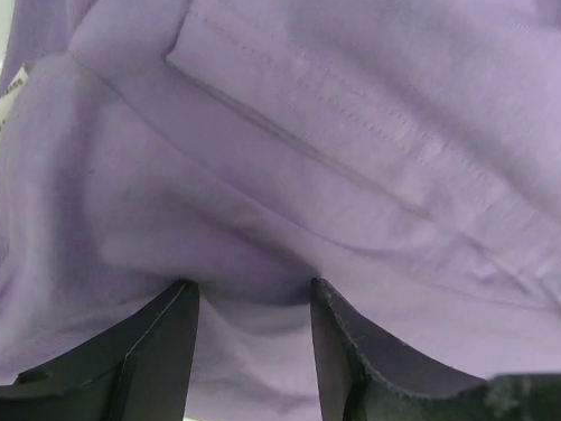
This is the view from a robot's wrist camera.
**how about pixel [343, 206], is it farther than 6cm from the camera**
yes

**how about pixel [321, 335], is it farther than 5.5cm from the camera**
yes

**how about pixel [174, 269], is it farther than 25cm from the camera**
no

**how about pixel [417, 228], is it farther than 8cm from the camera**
yes

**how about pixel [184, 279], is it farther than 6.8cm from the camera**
yes

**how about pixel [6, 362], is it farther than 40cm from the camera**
no

